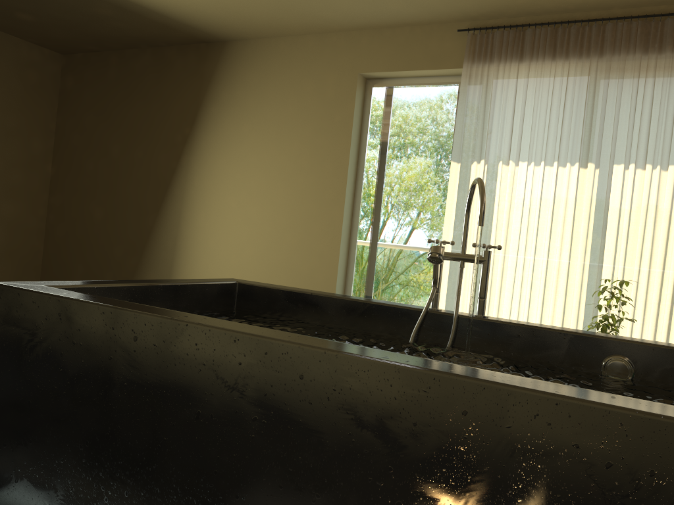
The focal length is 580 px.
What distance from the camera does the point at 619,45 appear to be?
377 cm

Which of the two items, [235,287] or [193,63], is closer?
[235,287]

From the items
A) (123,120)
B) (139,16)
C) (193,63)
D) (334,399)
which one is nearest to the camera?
(334,399)

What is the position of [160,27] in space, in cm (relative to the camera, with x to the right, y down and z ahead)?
(-154, -189, 509)

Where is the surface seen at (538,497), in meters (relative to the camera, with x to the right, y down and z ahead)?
(0.32, 0.40, 0.92)

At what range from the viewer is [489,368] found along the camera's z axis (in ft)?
5.41

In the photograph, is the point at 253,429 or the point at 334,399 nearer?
the point at 334,399

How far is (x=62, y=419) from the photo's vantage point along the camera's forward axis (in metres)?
1.43

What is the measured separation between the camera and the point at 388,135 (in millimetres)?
4713

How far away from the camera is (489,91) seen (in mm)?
4155

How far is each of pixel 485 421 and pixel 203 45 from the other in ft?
16.9

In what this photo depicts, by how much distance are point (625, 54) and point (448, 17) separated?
4.03 ft

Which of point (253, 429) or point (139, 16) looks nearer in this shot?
point (253, 429)

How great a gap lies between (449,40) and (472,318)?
3122mm

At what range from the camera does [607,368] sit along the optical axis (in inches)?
69.2

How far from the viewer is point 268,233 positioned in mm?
4992

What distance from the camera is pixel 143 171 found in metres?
5.68

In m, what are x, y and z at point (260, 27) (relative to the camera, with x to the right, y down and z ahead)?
(-0.64, -1.80, 4.84)

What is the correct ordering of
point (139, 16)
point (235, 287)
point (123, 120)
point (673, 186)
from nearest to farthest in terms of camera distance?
point (235, 287) → point (673, 186) → point (139, 16) → point (123, 120)

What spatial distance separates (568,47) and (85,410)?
3.75 m

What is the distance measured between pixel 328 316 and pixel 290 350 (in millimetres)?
1065

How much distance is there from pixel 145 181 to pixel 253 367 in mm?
4868

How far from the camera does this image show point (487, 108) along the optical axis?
416 cm
